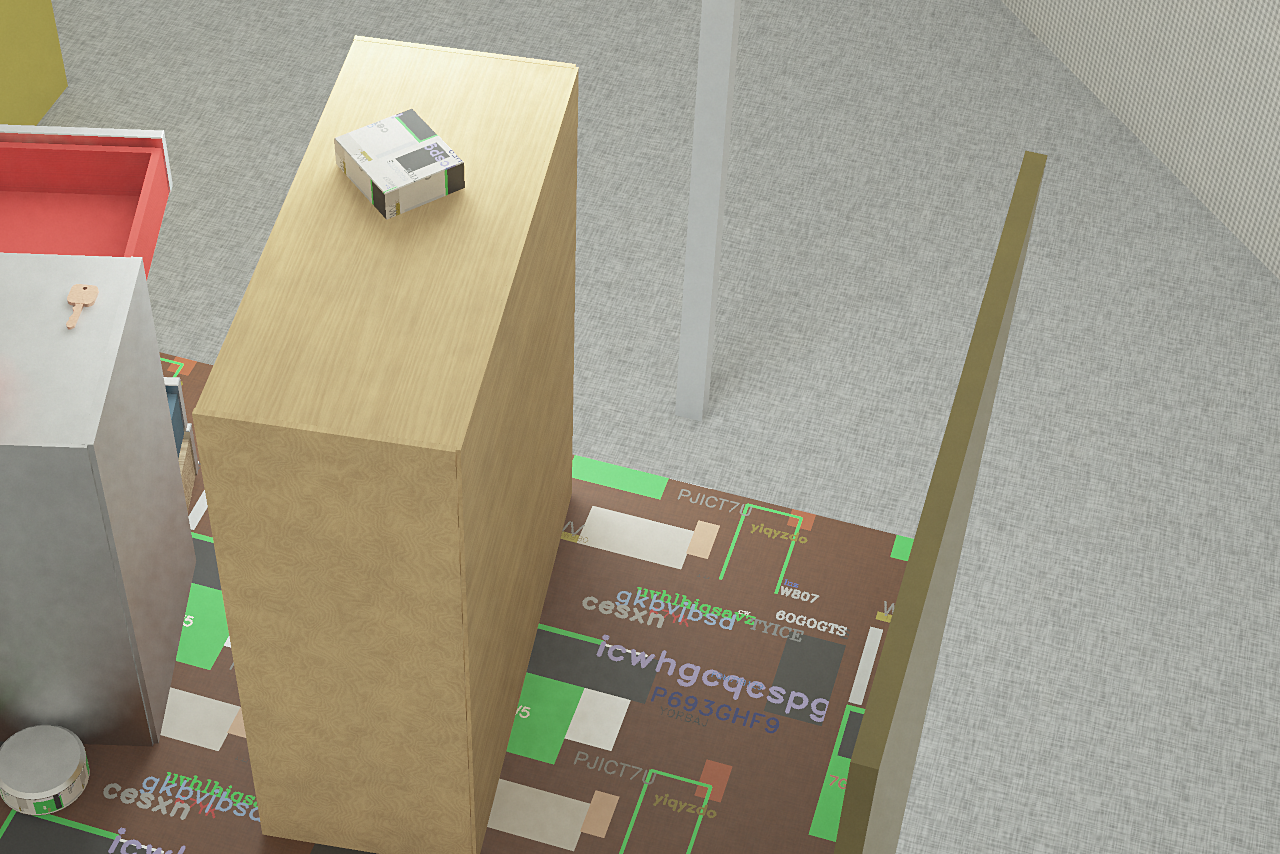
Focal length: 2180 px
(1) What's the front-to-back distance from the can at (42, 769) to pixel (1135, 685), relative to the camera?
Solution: roughly 3.5 feet
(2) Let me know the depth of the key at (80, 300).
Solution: roughly 6.3 feet
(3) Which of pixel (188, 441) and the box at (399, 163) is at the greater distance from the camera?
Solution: pixel (188, 441)
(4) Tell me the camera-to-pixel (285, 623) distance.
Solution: roughly 5.9 feet
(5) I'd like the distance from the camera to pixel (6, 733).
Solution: roughly 6.9 feet
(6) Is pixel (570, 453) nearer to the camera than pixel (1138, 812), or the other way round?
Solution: pixel (570, 453)
